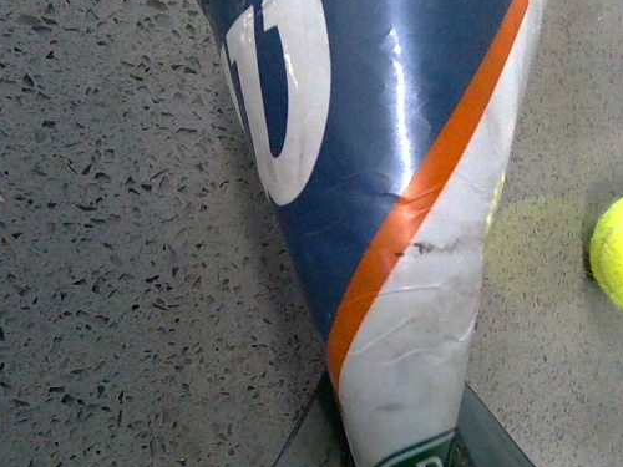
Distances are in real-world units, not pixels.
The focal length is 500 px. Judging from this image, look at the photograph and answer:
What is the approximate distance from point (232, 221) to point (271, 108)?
63mm

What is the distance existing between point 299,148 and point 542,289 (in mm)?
196

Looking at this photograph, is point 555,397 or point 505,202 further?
point 555,397

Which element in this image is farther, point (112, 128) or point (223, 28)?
point (112, 128)

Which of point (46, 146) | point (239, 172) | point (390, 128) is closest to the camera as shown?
point (390, 128)

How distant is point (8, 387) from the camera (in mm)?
100

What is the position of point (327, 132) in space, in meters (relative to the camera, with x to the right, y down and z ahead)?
(0.002, -0.013, 0.066)

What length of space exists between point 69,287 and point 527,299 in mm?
187

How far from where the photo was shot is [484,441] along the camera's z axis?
2.66 inches

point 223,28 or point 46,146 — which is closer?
point 223,28

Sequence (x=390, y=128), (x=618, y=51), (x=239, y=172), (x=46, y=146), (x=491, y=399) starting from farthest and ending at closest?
(x=618, y=51), (x=491, y=399), (x=239, y=172), (x=46, y=146), (x=390, y=128)

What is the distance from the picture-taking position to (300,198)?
0.226 ft

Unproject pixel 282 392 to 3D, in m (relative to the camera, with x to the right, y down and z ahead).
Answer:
(-0.008, 0.045, 0.139)

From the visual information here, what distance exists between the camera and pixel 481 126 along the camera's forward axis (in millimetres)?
66

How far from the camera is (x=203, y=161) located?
0.126 metres

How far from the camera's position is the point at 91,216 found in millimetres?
110

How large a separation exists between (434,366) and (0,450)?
89mm

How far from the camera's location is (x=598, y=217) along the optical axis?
26.3cm

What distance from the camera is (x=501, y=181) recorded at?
0.069 meters

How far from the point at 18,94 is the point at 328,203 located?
0.250 ft

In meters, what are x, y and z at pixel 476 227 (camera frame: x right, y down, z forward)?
(0.022, -0.001, 0.066)

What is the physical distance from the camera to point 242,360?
0.132 meters

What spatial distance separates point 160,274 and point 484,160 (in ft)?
0.268
